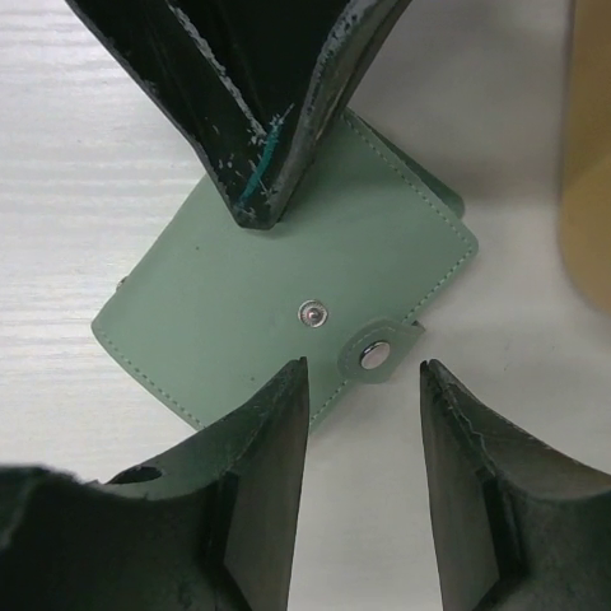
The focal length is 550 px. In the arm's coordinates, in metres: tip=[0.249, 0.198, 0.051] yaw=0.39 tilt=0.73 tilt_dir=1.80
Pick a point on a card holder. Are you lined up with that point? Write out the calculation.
Card holder: pixel (238, 299)
Spot straight below the gripper: (352, 348)
Error right in the image ≈ -0.034 m
Error up in the image ≈ 0.016 m
Image right, in the arm's axes = (cos(yaw), sin(yaw)) = (cos(0.39), sin(0.39)) = (0.925, 0.380)
Image up, in the arm's axes = (-sin(yaw), cos(yaw)) = (-0.380, 0.925)
Move = error right × image right + error up × image up = -0.034 × (0.925, 0.380) + 0.016 × (-0.380, 0.925) = (-0.038, 0.002) m
Target = tip + move = (0.249, 0.198) + (-0.038, 0.002) = (0.211, 0.200) m
Distance to move = √((-0.038)² + 0.002²) = 0.038 m
Lined up (within 0.02 m)? 0.038 ≥ 0.02, so no
